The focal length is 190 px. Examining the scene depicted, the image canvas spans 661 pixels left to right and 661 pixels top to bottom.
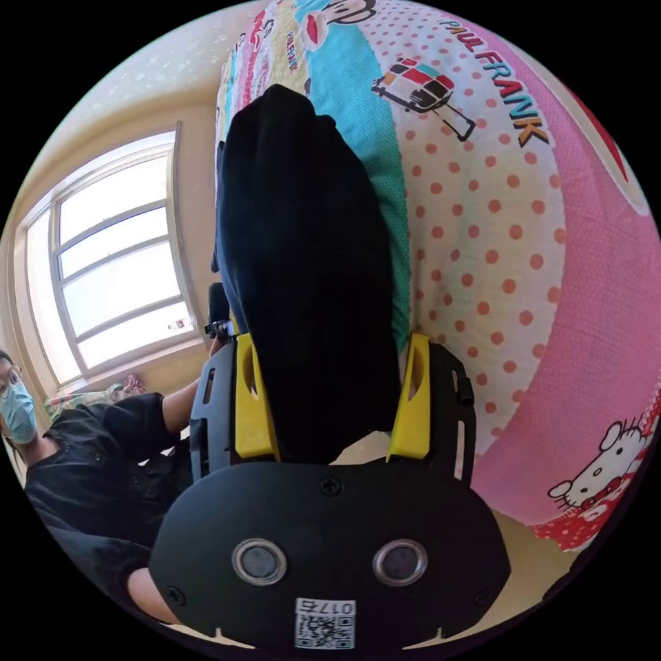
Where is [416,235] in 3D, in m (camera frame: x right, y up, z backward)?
(0.057, 0.069, -0.111)

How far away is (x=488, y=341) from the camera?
9.2cm

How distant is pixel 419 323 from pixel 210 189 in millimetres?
1563

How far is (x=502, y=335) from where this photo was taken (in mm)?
85

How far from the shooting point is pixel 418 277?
0.119 m

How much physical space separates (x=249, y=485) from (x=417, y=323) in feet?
0.435

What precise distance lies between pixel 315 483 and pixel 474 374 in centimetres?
11.3

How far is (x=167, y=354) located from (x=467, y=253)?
1784 millimetres

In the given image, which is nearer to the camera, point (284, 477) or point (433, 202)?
point (284, 477)

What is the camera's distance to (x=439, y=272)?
0.107 m

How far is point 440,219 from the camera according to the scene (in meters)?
0.096

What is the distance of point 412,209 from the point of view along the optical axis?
4.21 inches

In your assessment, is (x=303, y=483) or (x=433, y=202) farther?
(x=433, y=202)

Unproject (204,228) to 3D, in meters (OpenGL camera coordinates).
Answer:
(-0.883, 0.764, -1.038)

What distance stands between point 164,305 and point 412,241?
5.923 feet

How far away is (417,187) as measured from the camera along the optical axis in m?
0.098

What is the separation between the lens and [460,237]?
90mm

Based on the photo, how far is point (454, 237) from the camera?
0.093 metres

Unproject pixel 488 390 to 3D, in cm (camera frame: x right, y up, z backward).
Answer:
(9.9, -3.3, -9.5)
